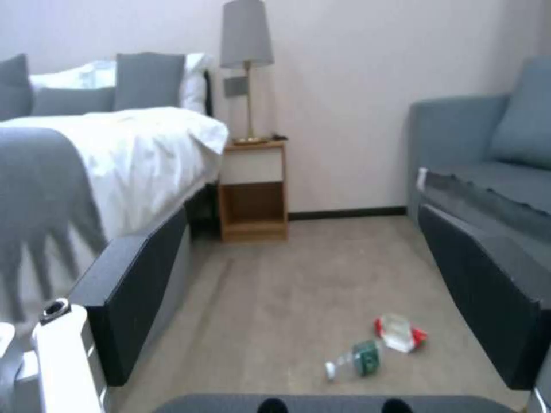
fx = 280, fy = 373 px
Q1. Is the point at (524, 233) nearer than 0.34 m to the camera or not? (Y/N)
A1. N

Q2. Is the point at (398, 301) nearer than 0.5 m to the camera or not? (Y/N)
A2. N

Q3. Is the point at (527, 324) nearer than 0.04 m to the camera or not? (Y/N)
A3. N

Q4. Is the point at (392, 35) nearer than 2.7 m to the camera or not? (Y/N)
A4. Y

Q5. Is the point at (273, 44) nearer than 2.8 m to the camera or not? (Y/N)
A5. Y

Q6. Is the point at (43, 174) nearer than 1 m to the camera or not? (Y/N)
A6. Y

